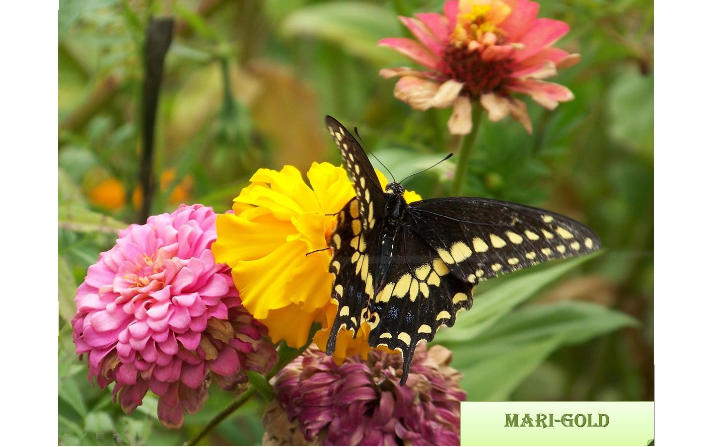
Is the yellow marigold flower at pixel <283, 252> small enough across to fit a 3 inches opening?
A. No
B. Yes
B. Yes
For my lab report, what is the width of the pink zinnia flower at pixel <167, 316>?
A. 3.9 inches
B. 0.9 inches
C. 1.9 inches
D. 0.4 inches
C. 1.9 inches
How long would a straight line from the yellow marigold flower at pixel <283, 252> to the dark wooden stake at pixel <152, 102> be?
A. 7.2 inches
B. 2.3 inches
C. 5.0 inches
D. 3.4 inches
C. 5.0 inches
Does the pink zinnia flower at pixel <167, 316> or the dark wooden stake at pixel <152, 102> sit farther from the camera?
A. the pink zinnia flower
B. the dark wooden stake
B. the dark wooden stake
